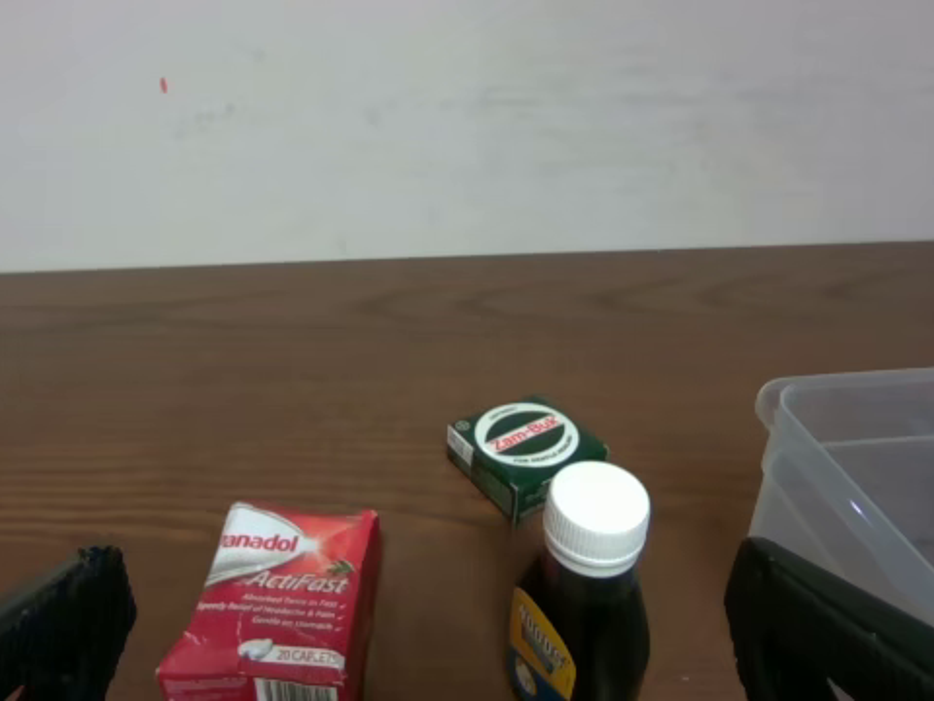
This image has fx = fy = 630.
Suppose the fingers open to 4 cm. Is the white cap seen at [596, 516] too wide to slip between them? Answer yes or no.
No
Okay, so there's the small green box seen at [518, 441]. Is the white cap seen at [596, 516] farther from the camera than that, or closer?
closer
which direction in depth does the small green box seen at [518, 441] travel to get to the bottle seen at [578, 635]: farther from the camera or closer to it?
closer
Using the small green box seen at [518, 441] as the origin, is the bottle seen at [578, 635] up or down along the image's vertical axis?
down
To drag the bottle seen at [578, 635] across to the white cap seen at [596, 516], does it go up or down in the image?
up
